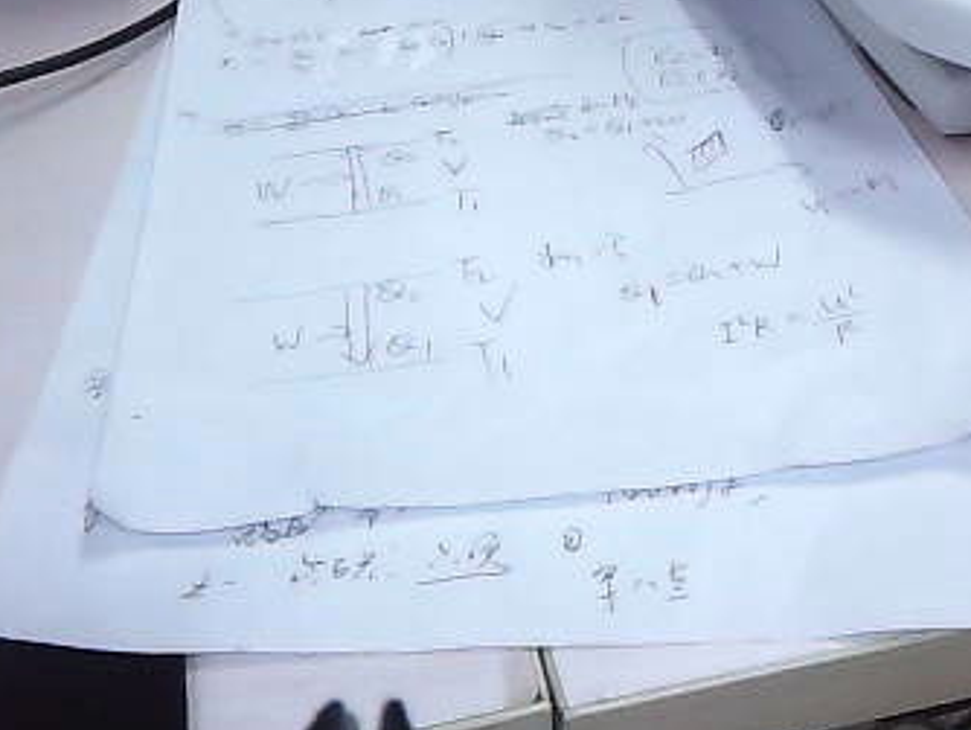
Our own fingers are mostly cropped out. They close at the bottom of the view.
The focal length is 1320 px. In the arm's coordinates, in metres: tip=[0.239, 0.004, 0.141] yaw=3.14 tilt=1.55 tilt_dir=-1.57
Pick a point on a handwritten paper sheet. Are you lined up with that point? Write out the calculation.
Handwritten paper sheet: at (542, 202)
Where the gripper would land, going straight down: below the image
Gap right in the image ~ 0.012 m
Gap up in the image ~ 0.236 m
Image right, in the arm's axes = (cos(yaw), sin(yaw)) = (cos(3.14), sin(3.14)) = (-1.000, 0.002)
Image up, in the arm's axes = (-sin(yaw), cos(yaw)) = (-0.002, -1.000)
Move = gap right * image right + gap up * image up = 0.012 * (-1.000, 0.002) + 0.236 * (-0.002, -1.000) = (-0.012, -0.236) m
Goal = tip + move = (0.239, 0.004) + (-0.012, -0.236) = (0.227, -0.232) m
Distance to move = sqrt((-0.012)**2 + (-0.236)**2) = 0.236 m
Lined up (within 0.02 m)? 0.236 >= 0.02, so no
